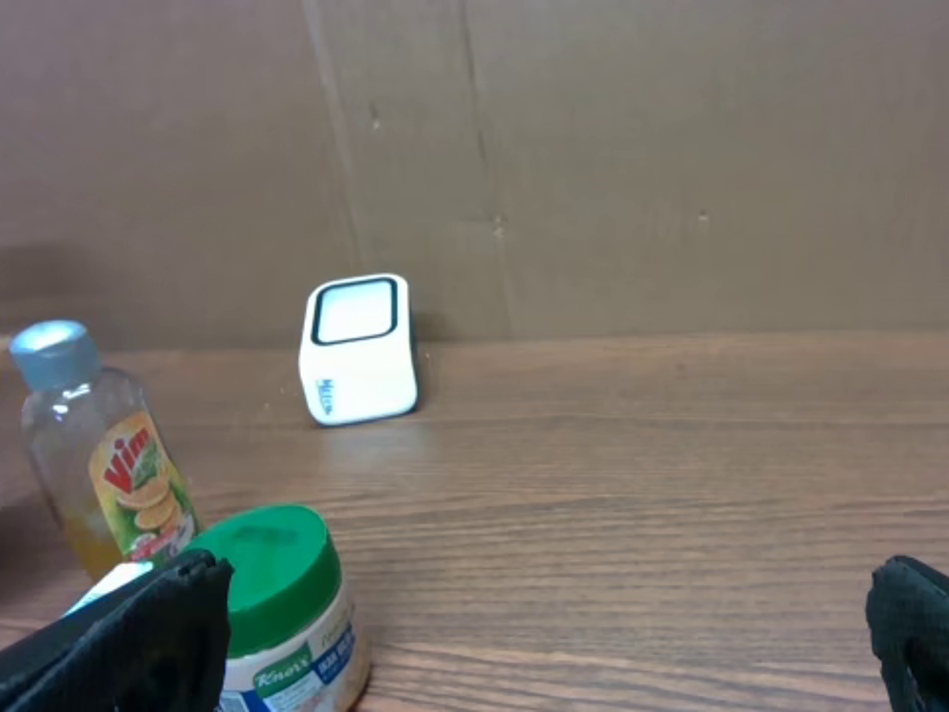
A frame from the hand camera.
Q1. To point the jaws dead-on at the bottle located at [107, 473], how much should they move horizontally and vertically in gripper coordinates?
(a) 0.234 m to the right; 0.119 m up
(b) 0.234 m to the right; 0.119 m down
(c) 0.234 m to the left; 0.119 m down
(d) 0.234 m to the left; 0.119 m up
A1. c

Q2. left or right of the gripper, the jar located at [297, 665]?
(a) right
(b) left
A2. b

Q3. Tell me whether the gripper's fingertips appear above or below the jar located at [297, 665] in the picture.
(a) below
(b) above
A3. b

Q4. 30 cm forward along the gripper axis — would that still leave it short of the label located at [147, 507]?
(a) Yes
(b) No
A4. b

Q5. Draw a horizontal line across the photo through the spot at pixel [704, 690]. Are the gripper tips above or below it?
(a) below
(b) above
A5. b

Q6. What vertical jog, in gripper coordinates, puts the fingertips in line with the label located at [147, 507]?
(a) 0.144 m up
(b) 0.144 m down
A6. b

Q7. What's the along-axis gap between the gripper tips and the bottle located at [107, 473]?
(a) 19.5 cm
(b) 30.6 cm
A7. a

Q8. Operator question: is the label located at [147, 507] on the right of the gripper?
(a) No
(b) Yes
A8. a

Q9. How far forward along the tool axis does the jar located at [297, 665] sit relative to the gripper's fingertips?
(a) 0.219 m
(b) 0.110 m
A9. b

